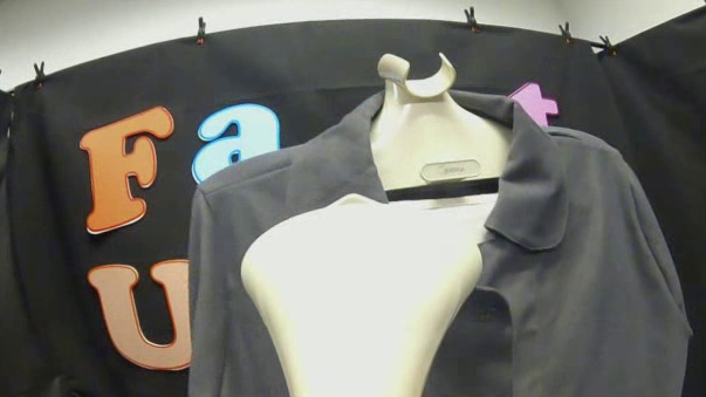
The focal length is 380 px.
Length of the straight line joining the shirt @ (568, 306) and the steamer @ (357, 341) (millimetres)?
206 mm
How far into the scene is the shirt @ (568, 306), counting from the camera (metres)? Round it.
0.24 m
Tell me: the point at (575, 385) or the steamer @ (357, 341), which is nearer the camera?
the steamer @ (357, 341)
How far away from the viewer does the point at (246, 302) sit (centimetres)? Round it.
23 cm
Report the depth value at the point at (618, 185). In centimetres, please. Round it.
28 cm
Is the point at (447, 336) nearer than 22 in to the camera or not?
yes
